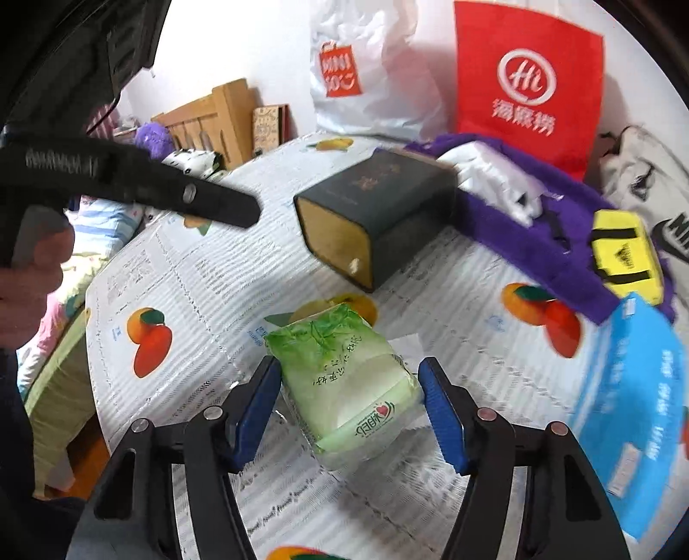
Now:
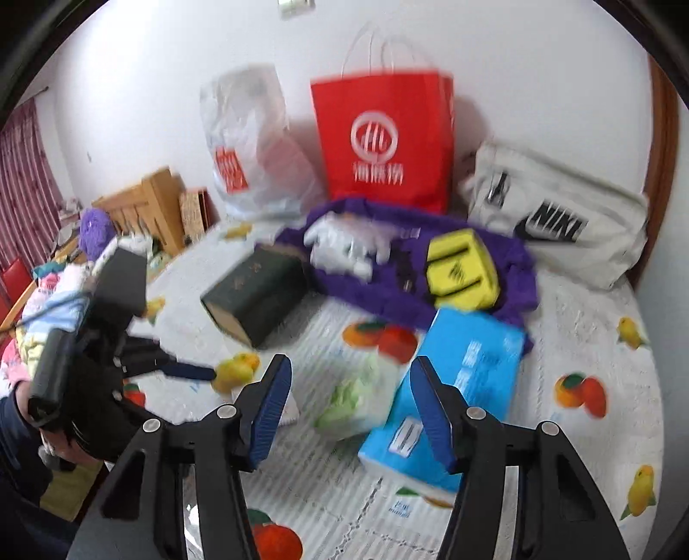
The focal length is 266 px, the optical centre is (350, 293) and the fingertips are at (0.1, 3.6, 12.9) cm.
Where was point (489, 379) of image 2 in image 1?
[678, 396]
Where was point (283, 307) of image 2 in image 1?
[425, 236]
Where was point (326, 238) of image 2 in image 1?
[473, 165]
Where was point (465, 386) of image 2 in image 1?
[666, 402]
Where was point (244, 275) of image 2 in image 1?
[374, 175]
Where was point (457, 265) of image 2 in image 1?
[625, 248]
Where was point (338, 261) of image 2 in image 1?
[497, 196]
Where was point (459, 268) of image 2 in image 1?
[627, 252]
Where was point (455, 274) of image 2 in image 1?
[623, 258]
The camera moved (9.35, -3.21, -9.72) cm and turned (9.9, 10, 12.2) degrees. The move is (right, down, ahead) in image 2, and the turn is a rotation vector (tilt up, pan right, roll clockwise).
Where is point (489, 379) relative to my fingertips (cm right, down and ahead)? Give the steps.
In image 1: (678, 396)
Lens distortion: too large to triangulate
Depth by eye ~ 17.1 cm
Right of the camera ~ 10.4 cm
Down from the camera ~ 6.5 cm
From the fingertips = (right, down, depth) - fingertips = (10.4, 6.5, 17.1) - (0.1, 3.6, 12.9) = (10.3, 2.9, 4.2) cm
Is that point where the fingertips would close? no
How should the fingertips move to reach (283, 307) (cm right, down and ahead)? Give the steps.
In image 1: (425, 236)
Lens distortion: small
Corrected for the turn = (425, 236) rotated by (-9.9, -10, -12.2) degrees = (368, 275)
Shift in x = 368 - 283 = 85 px
Pixels from centre = 368 - 350 = 18 px
Depth = (focal length * move right - pixels from centre * move ahead) / shift = (266 * 9.35 - 18 * (-9.72)) / 85 = (2487.1 - (-174.96)) / 85 = 2662.06 / 85 = 31.3 cm
Right of the camera = (x - centre x) * depth / focal length = (283 - 350) * 31.3 / 266 = -7.9 cm
Down from the camera = (y - centre y) * depth / focal length = (307 - 293) * 31.3 / 266 = 1.6 cm
From the fingertips = (right, down, depth) - fingertips = (-7.9, 1.6, 31.3) - (0.1, 3.6, 12.9) = (-8.0, -2.0, 18.4) cm
Is that point where the fingertips would close? no
